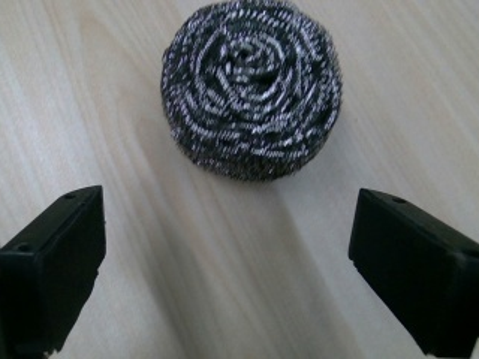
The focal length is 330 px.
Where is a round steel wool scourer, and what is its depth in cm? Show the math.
Location: (252, 75)
Opposite edges: (162, 90), (340, 90)
Size in pixels = 340 - 162 = 178 px
True size ≈ 5.3 cm
Distance = focal length * true size / size in pixels = 330 * 5.3 / 178 = 9.8 cm
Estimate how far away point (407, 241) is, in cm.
7.2
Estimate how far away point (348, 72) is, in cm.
13.6
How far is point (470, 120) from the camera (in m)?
0.134
